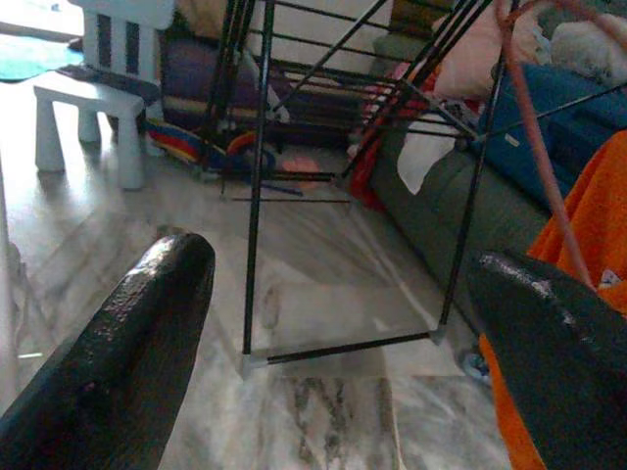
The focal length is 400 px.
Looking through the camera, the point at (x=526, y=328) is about 3.1 in away.
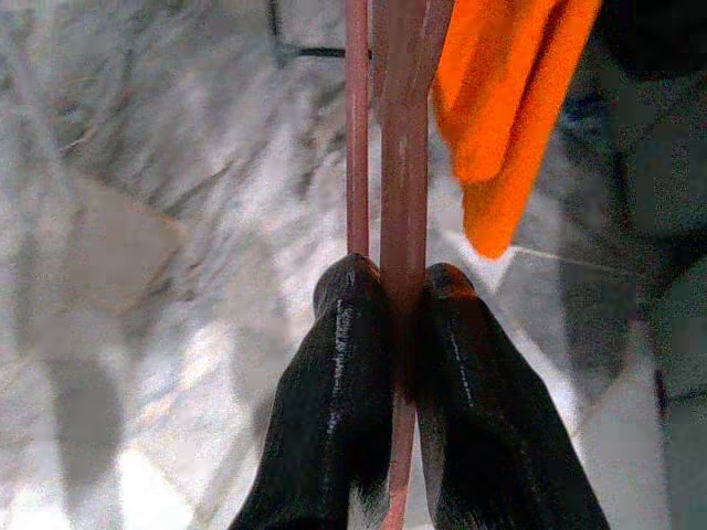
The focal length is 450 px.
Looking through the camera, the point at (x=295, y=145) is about 35.7 in away.
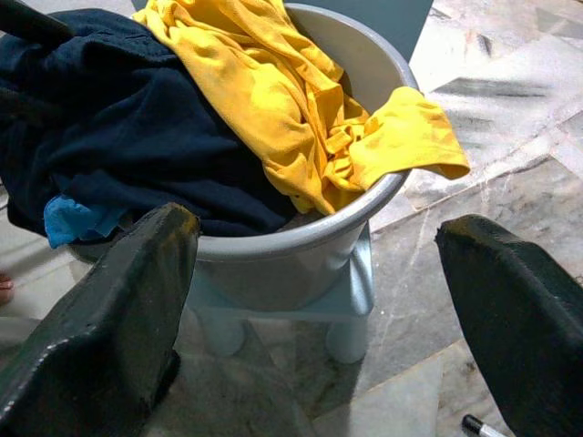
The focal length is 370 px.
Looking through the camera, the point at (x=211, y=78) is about 11.7 in away.
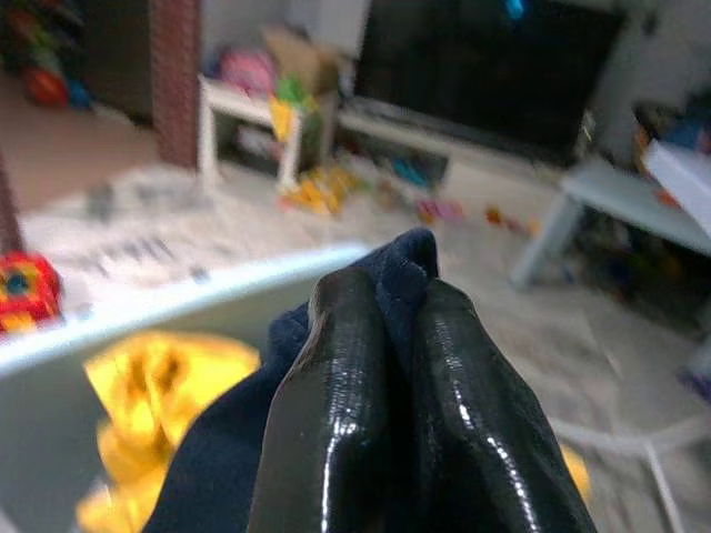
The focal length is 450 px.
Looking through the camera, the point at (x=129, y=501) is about 9.3 in away.
